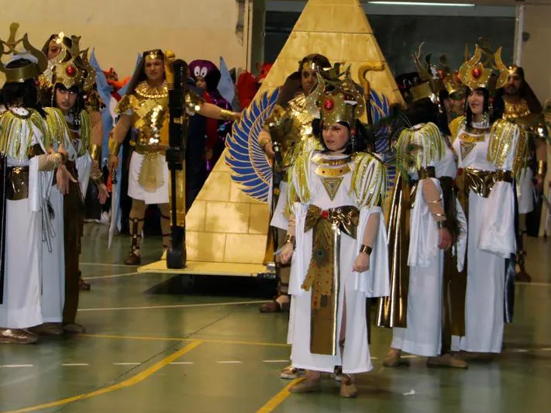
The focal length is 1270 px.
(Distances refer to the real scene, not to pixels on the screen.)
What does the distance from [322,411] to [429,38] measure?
1356 centimetres

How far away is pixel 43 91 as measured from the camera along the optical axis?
28.9 ft

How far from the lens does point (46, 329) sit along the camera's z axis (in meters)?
8.38

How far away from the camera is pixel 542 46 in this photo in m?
16.0

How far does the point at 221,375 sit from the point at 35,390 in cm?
110

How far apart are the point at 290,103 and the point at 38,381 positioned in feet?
11.0

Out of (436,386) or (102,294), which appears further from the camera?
(102,294)

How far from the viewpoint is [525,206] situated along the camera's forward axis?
37.5 ft

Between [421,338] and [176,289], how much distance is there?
11.0ft

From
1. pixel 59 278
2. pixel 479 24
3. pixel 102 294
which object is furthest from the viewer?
pixel 479 24

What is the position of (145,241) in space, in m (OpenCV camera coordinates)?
(-1.44, 0.39, 14.07)

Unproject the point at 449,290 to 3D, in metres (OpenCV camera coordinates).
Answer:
(1.05, 0.51, 7.75)

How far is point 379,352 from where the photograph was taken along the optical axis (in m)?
8.21

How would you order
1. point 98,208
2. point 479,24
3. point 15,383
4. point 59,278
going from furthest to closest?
point 479,24 → point 98,208 → point 59,278 → point 15,383

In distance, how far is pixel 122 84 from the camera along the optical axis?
597 inches

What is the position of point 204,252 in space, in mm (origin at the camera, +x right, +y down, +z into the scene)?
(-585, 375, 10456)

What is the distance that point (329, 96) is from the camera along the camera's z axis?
670 cm

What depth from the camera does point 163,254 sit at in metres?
12.4

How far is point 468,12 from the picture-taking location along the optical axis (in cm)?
1891

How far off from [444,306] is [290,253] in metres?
1.43

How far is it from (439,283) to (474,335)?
1.78ft

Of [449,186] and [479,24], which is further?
[479,24]

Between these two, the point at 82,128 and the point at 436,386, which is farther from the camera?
the point at 82,128
